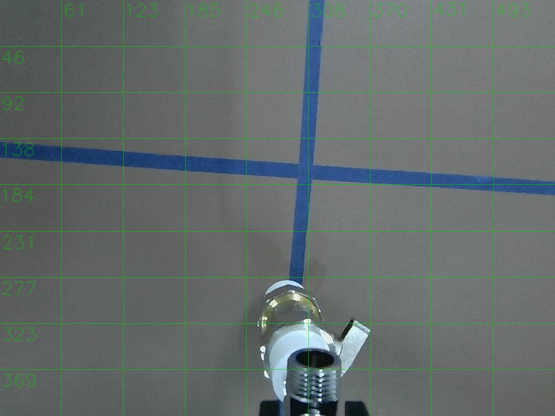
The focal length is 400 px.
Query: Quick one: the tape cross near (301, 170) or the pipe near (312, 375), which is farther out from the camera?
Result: the tape cross
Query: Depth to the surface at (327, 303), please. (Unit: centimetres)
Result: 29.1 cm
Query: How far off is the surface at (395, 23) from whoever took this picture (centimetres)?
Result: 26.2 cm
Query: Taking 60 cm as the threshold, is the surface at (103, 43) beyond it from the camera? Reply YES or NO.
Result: NO
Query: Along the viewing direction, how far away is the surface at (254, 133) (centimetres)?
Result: 26.8 cm
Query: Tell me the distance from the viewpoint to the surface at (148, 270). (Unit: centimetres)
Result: 27.9 cm
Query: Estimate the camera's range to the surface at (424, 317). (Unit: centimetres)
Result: 29.7 cm
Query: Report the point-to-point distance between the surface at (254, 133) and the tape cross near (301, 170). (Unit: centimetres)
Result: 4.0 cm
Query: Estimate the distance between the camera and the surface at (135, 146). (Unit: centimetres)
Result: 26.5 cm
